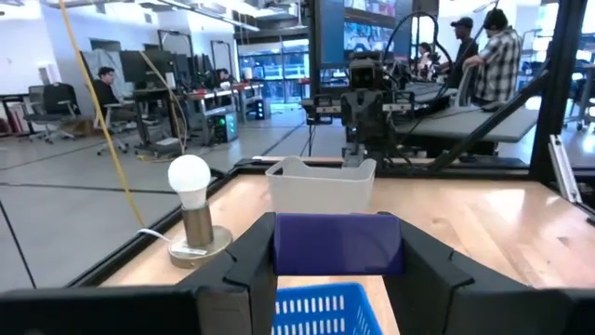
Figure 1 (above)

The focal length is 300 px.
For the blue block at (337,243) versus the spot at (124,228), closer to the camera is the blue block at (337,243).
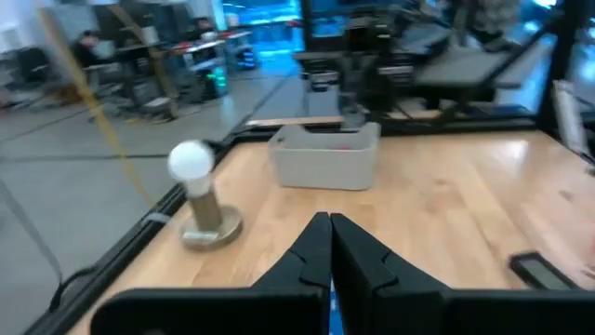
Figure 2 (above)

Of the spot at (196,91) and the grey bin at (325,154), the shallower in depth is the grey bin at (325,154).
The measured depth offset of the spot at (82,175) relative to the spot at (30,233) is 2.5 ft.
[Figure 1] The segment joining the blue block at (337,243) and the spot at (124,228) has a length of 8.7 ft.
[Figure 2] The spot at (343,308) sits 0.3 ft from the camera.
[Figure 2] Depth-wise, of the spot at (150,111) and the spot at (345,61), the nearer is the spot at (345,61).
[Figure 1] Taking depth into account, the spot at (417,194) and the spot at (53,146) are 20.3 ft apart.
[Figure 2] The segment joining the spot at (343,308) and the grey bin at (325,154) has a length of 1.4 ft.
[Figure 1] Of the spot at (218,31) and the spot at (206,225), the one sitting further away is the spot at (218,31).
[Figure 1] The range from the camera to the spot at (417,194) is 2.1 ft.
